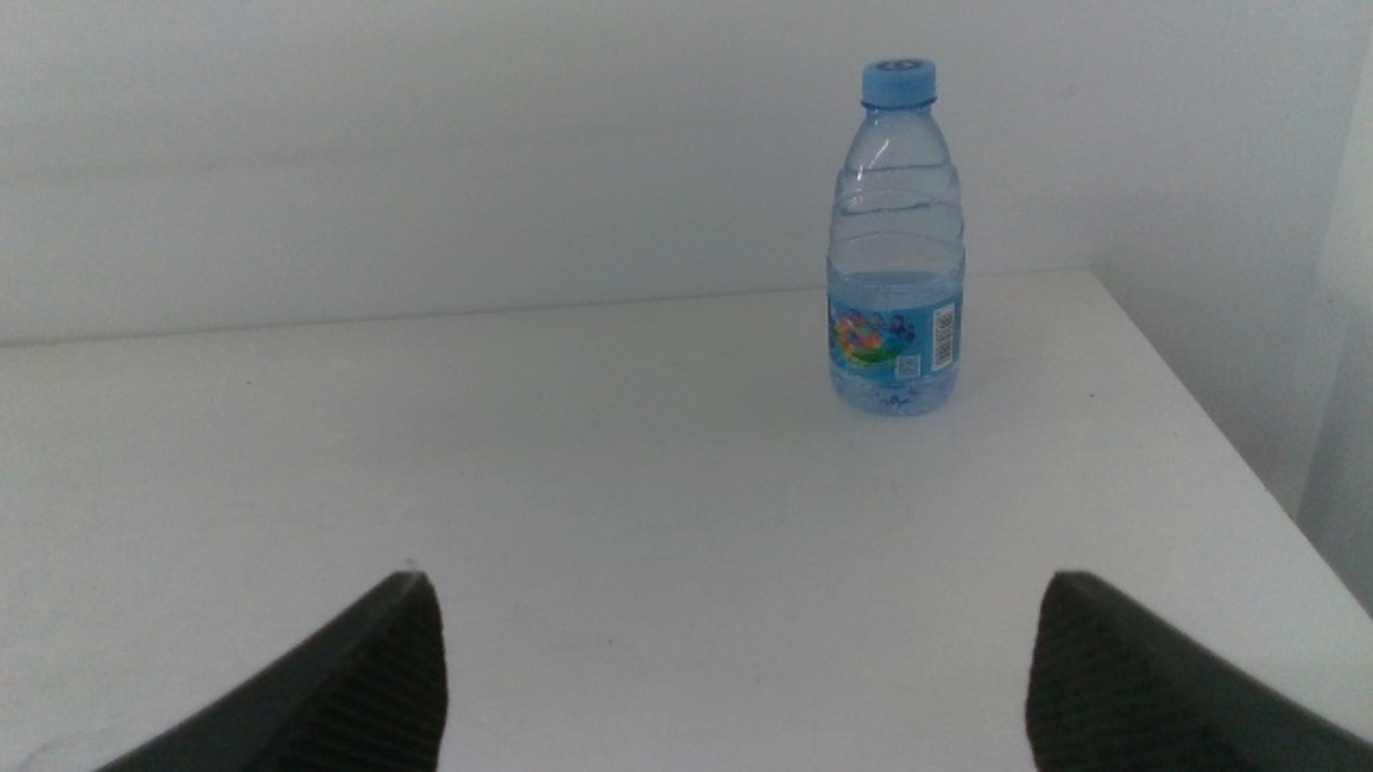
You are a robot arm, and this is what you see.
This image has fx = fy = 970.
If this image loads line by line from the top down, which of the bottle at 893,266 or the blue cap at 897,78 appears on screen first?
the blue cap

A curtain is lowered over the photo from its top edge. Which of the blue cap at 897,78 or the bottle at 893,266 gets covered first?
the blue cap

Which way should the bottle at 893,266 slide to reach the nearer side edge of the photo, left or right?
right

